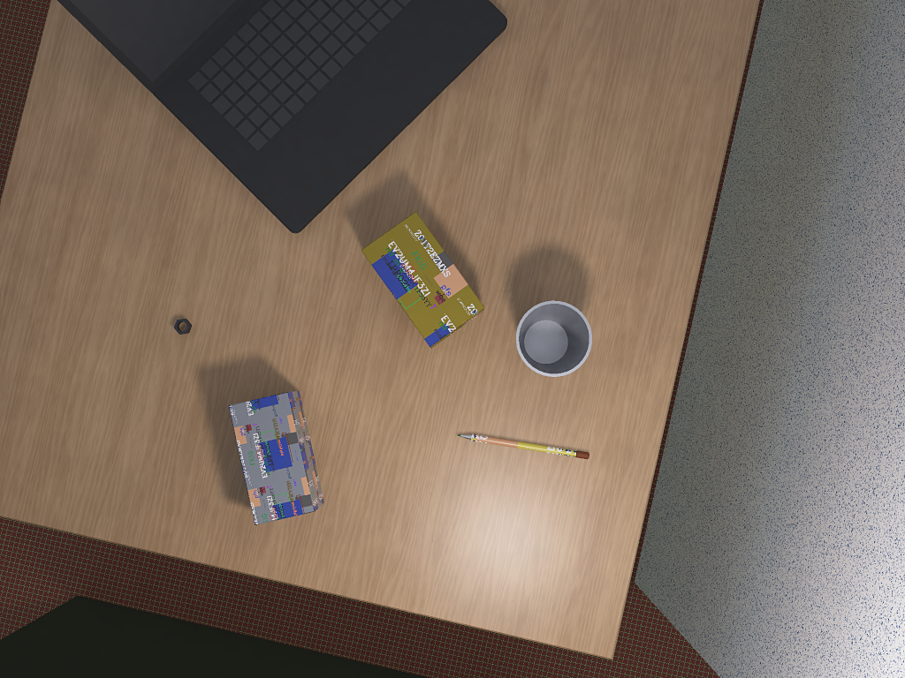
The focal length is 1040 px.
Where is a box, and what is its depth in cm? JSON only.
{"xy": [277, 456], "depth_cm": 106.2}
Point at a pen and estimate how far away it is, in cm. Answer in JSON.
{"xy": [526, 446], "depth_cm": 113.4}
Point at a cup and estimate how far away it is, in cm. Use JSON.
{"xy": [553, 338], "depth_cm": 114.3}
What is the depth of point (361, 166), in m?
1.142
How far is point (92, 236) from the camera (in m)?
1.151
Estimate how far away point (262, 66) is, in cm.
114.6
